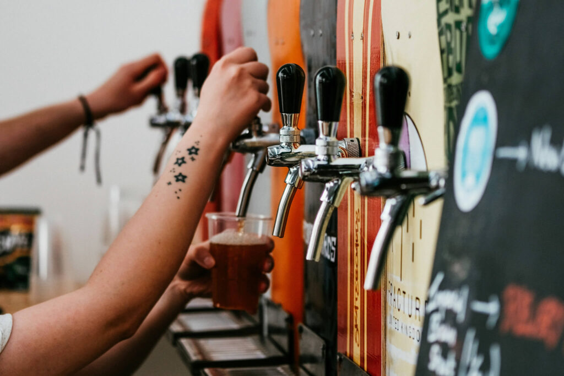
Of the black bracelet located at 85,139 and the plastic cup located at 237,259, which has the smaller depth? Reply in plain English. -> Comparing the black bracelet located at 85,139 with the plastic cup located at 237,259, the nearer to the camera is the plastic cup.
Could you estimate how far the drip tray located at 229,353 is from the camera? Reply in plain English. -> Measured from the camera, the drip tray located at 229,353 is 4.9 ft away.
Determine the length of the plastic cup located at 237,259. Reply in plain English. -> The longest visible dimension of the plastic cup located at 237,259 is 0.4 ft.
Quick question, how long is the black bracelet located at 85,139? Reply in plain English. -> Taking its longest dimension, the black bracelet located at 85,139 measures about 0.6 ft.
